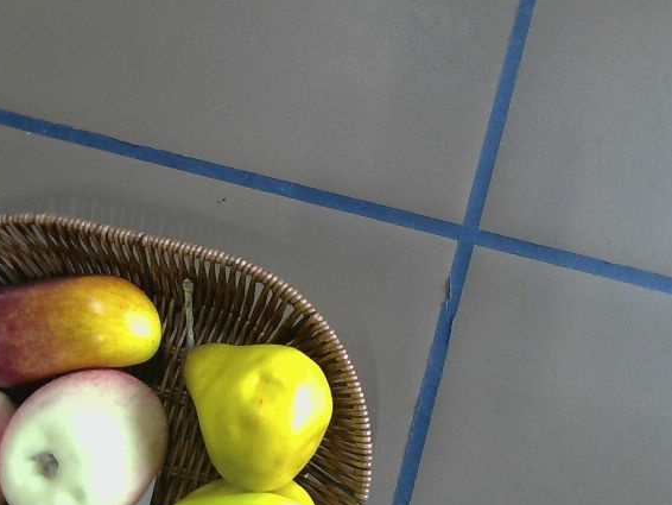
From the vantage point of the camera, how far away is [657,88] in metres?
0.345

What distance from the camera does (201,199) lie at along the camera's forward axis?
35.9 cm

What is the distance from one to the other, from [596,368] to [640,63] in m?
0.197

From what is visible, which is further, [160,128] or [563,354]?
[160,128]

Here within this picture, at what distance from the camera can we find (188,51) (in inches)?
14.43

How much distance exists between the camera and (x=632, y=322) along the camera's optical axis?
1.106 feet

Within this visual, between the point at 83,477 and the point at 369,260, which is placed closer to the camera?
the point at 83,477

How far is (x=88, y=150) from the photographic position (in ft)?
1.200

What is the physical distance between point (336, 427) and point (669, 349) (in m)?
0.210

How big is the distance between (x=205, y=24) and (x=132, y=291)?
0.185m

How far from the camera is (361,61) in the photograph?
35.9cm

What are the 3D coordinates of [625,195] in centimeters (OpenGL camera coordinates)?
(18.3, 3.6, -34.2)

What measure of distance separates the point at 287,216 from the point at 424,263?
9.2 cm

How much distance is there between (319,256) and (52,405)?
167 millimetres

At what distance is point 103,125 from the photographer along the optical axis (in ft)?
1.202

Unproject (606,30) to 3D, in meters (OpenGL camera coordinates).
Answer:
(0.176, 0.144, -0.350)

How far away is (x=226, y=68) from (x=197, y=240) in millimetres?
116

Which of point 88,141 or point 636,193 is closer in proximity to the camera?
point 636,193

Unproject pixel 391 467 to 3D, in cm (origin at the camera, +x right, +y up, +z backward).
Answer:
(3.4, -13.3, -34.0)

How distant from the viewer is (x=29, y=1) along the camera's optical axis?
0.376 m

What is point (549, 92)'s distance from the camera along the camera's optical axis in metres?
0.349
